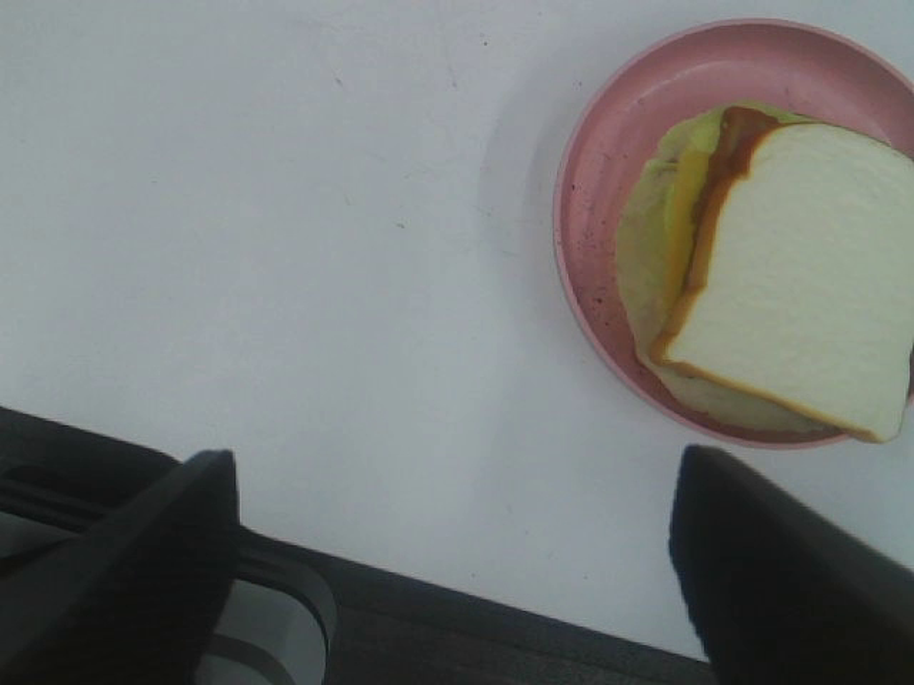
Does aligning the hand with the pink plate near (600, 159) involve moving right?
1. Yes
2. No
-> 1
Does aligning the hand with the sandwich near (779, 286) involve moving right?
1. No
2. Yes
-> 2
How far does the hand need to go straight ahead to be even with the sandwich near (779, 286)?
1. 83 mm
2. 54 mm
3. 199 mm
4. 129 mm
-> 3
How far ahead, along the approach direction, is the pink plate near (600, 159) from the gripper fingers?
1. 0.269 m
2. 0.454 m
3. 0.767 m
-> 1
